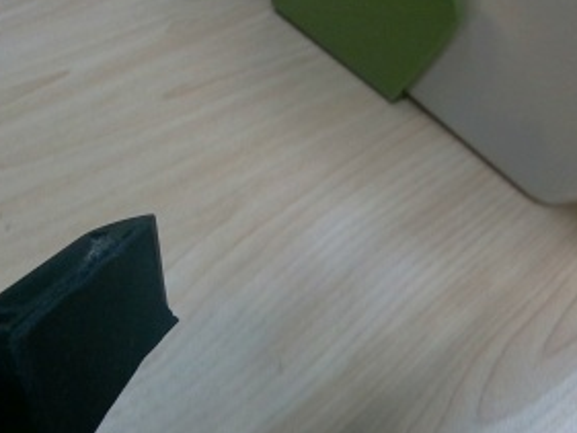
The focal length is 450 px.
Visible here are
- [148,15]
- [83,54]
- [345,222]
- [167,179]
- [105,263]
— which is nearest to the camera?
[105,263]

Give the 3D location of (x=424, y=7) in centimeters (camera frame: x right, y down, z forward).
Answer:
(6.0, -9.2, 19.1)

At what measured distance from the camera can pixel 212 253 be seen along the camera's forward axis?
0.659 feet

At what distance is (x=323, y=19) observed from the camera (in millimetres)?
259

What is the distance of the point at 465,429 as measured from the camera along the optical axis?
15.3cm

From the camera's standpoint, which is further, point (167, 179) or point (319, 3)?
point (319, 3)

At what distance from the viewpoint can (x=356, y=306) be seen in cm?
18.2

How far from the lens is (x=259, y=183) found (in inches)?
8.72

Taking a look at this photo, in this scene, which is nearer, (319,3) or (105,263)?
(105,263)

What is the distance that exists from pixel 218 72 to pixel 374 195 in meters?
0.125

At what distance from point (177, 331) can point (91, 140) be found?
0.394 ft

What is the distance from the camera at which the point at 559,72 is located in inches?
6.23

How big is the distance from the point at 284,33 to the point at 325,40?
34 millimetres

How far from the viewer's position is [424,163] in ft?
0.731

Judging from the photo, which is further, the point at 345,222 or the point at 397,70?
the point at 397,70

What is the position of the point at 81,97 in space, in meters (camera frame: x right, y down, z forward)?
(-0.115, -0.067, 0.264)

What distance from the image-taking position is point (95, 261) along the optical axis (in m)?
0.071

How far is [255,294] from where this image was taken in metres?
0.188

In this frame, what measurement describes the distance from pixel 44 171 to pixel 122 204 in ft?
0.155

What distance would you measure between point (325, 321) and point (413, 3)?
0.145 metres

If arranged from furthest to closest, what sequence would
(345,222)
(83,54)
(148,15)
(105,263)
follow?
1. (148,15)
2. (83,54)
3. (345,222)
4. (105,263)

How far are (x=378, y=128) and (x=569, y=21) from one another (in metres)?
0.107

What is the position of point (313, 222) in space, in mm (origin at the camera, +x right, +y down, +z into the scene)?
(12, 3, 207)
